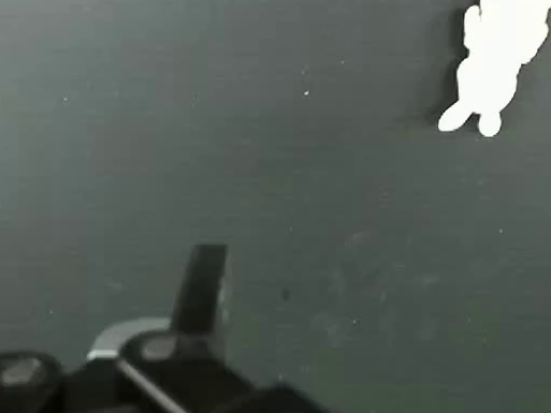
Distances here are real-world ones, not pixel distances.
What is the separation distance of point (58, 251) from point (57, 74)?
127 millimetres

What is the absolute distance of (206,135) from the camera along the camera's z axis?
48.7cm

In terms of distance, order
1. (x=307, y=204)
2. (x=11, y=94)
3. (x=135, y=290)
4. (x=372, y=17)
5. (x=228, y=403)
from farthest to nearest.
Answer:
(x=135, y=290)
(x=307, y=204)
(x=11, y=94)
(x=372, y=17)
(x=228, y=403)

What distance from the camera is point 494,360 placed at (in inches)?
22.43

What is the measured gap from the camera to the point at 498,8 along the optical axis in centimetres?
42.9

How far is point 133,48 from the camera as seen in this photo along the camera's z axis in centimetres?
46.0

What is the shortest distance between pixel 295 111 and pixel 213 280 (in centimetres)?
34.3

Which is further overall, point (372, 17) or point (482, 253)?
point (482, 253)

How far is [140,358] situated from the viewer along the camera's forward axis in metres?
0.114

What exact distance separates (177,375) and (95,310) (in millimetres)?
465

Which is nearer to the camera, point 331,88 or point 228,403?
point 228,403

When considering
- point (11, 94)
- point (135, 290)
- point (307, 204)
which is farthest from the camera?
point (135, 290)

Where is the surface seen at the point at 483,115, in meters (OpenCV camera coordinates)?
(0.123, -0.054, 0.460)

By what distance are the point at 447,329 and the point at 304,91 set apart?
207 millimetres

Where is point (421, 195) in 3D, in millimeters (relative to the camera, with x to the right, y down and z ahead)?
(94, -7, 504)

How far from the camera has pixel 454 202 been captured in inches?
19.87

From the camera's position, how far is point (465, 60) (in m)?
0.444

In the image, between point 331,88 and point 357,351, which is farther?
point 357,351

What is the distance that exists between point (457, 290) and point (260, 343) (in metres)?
0.145

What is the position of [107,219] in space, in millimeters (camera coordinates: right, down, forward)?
(-110, 8, 520)

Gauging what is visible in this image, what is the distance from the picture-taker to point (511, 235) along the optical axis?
0.516 meters

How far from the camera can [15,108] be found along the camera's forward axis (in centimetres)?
48.2
